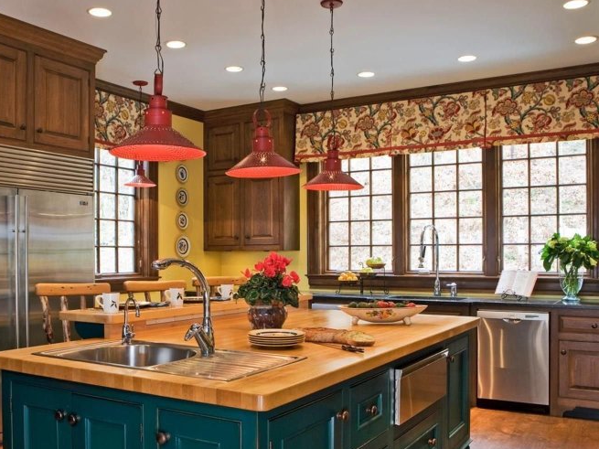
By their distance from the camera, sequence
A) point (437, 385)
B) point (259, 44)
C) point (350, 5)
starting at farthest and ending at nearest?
point (259, 44) → point (350, 5) → point (437, 385)

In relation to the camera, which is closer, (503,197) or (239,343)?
(239,343)

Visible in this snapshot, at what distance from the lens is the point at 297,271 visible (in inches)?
253

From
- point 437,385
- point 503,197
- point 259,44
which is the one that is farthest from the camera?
point 503,197

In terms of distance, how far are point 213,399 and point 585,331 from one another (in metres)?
3.62

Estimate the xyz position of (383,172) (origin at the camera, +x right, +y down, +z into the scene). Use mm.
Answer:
(825, -509, 6098)

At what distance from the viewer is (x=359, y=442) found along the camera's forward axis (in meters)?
2.34

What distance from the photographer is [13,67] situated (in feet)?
13.7

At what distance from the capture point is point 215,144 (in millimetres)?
6639

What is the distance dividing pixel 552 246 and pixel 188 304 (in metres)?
2.85

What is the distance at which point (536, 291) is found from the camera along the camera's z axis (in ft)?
17.0

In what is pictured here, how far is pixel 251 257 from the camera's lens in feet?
22.4

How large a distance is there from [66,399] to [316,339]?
1.05m

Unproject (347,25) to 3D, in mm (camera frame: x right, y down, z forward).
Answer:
(322, -1319, 4159)

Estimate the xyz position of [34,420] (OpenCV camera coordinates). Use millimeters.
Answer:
(-988, 729, 2317)

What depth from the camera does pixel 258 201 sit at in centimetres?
636

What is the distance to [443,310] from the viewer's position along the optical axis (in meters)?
5.01

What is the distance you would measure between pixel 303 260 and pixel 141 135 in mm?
4054

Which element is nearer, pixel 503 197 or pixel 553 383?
pixel 553 383

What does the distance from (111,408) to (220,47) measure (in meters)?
3.16

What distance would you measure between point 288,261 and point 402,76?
293 cm

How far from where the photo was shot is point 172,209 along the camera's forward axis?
6343 mm

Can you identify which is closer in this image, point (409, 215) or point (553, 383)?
point (553, 383)
